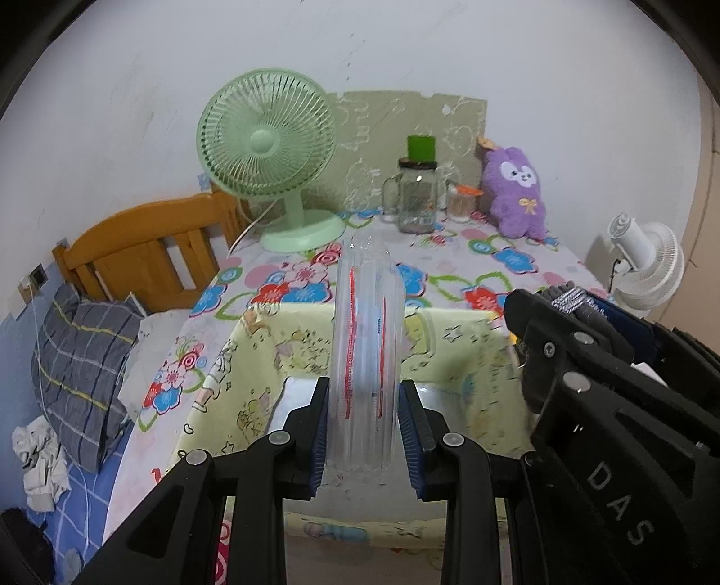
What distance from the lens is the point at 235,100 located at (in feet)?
0.869

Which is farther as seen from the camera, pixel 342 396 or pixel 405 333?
pixel 405 333

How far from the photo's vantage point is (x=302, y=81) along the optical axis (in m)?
0.269

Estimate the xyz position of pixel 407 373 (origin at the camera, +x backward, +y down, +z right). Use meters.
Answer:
(-0.228, 0.049, 0.037)

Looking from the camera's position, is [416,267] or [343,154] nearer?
[416,267]

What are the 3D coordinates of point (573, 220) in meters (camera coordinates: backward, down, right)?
(-0.593, -0.272, 0.607)

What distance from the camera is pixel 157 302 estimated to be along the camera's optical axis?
730mm

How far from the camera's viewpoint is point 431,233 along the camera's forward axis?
1.654 feet

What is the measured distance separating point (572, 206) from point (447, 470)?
0.826 m

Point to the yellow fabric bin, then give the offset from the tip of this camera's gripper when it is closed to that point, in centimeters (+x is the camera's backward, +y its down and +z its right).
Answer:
(473, 356), offset (-7.6, -0.2, 8.8)

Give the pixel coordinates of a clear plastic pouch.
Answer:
(366, 360)

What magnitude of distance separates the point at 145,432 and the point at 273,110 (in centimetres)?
42.5

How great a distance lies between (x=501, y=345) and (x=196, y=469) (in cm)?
17.6

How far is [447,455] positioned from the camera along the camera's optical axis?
0.232 ft

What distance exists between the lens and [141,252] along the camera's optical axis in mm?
608

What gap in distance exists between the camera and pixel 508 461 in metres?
0.067

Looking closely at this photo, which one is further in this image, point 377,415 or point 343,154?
point 343,154

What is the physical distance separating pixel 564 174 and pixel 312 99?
640 mm

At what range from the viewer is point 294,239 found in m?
0.474
